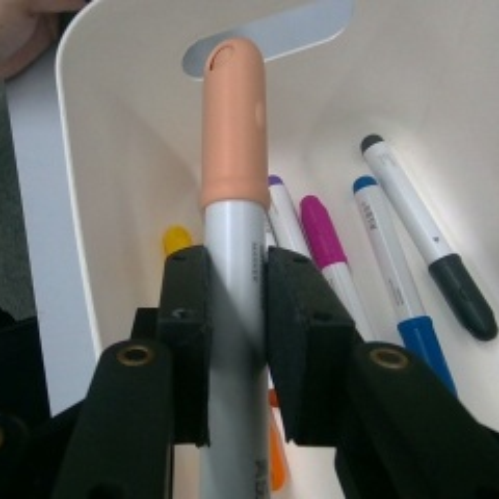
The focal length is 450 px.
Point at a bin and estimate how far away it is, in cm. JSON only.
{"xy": [487, 82], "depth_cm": 20.6}
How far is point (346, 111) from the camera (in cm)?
27.0
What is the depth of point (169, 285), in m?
0.084
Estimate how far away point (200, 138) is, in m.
0.264
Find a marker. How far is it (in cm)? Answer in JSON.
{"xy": [458, 287], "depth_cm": 23.4}
